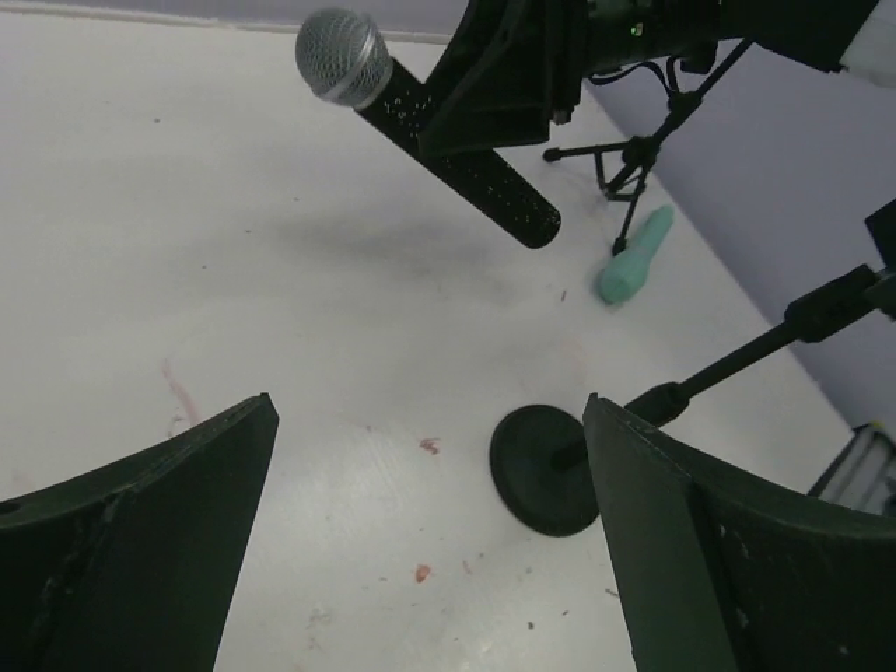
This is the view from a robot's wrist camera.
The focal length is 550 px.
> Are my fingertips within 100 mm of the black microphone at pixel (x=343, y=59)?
No.
